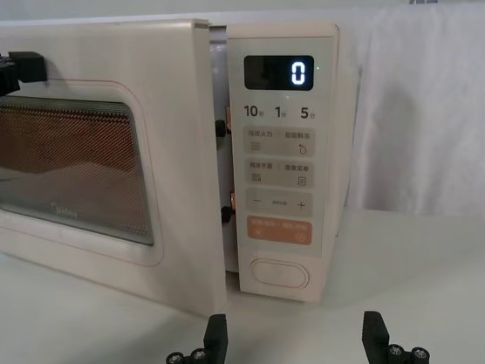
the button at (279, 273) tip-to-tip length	5 cm
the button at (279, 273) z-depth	32 cm
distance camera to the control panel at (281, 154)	28 cm
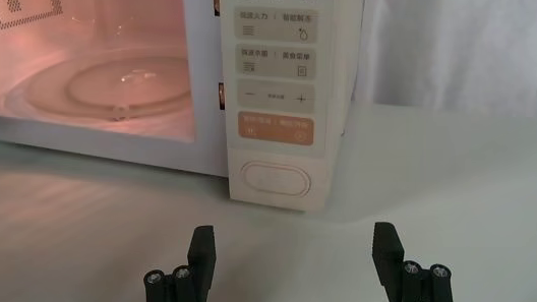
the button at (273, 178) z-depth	32 cm
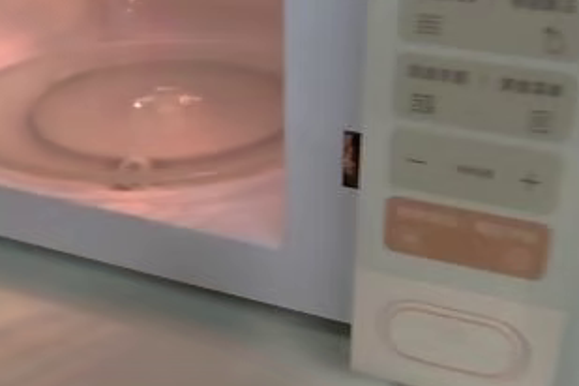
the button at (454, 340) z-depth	29 cm
